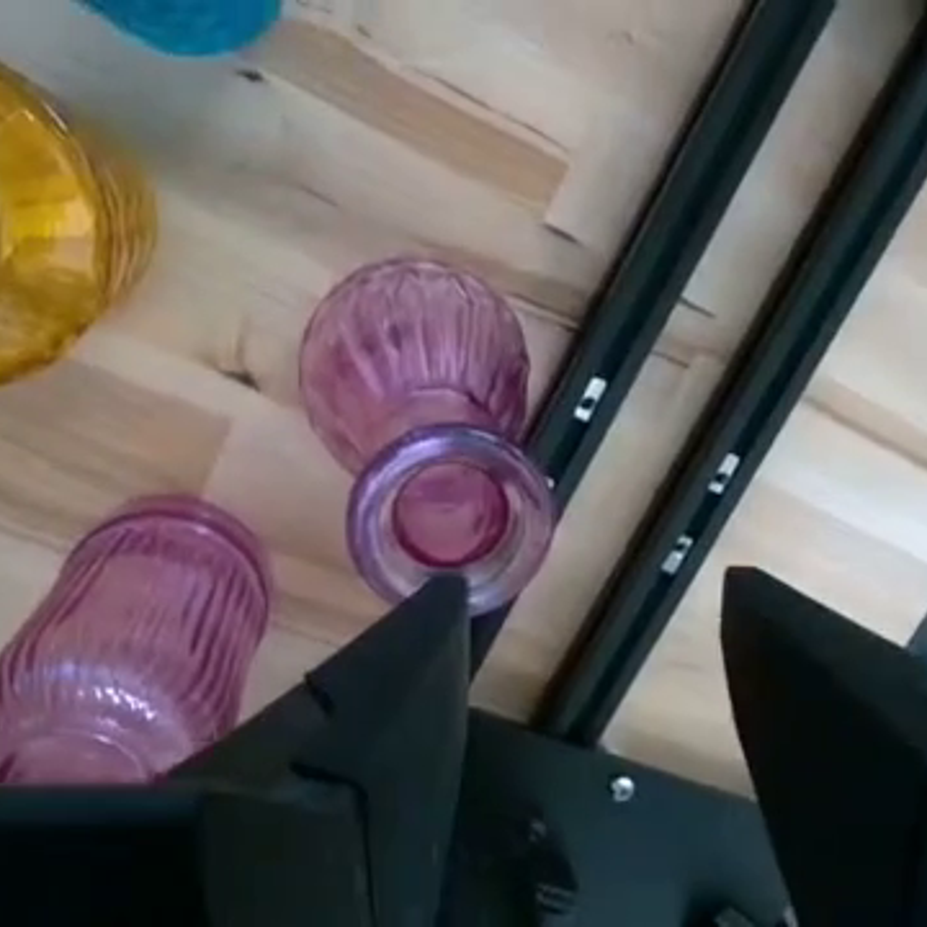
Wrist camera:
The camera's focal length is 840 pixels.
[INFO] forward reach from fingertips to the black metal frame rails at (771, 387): 0.18 metres
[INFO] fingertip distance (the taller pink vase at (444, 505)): 0.04 metres
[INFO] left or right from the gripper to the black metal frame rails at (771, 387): right
